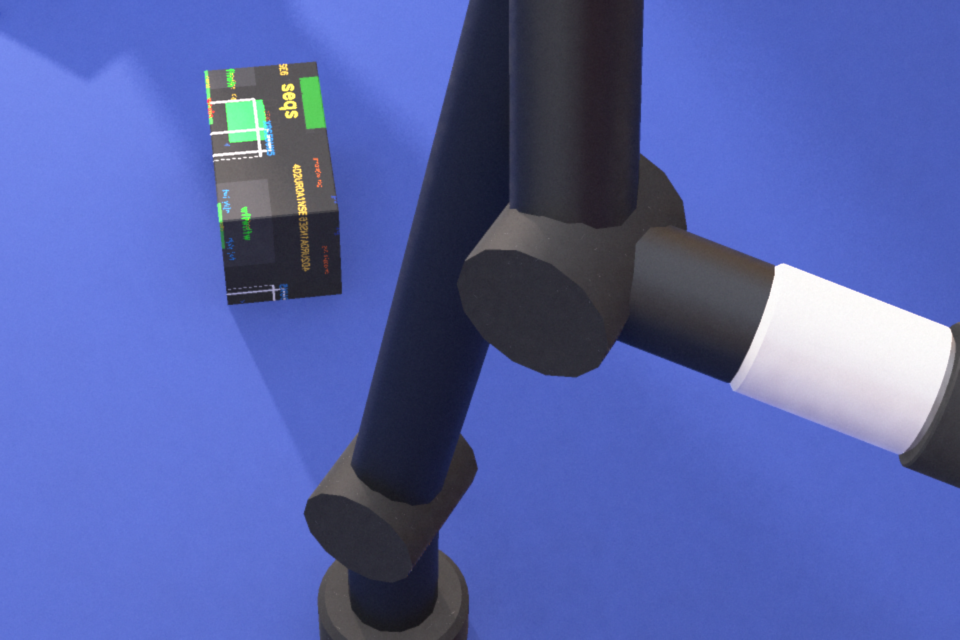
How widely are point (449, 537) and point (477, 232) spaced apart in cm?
37.5

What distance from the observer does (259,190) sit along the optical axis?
1256 mm

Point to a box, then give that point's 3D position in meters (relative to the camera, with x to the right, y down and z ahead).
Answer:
(274, 183), at (-0.123, -0.081, 1.261)

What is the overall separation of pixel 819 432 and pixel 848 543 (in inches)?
3.13

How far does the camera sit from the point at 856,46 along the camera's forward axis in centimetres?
146.6

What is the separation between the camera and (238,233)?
124.9 cm

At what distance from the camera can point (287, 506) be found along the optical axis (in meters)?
1.20

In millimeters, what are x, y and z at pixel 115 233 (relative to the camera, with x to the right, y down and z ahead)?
(-230, -55, 1333)

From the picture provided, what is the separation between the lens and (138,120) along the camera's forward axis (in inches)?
55.19

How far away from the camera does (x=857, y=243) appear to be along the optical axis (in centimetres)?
134.2

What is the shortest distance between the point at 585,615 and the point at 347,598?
13.4 cm

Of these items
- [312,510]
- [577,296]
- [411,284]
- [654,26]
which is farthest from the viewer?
[654,26]

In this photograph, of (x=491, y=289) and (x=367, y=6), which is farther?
(x=367, y=6)

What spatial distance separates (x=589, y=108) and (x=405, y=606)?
1.396 ft

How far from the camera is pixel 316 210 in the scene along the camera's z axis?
1.25m

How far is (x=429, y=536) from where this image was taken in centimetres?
102.8

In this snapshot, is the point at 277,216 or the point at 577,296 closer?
the point at 577,296

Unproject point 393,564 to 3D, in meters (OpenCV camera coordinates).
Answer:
(-0.042, 0.119, 1.028)
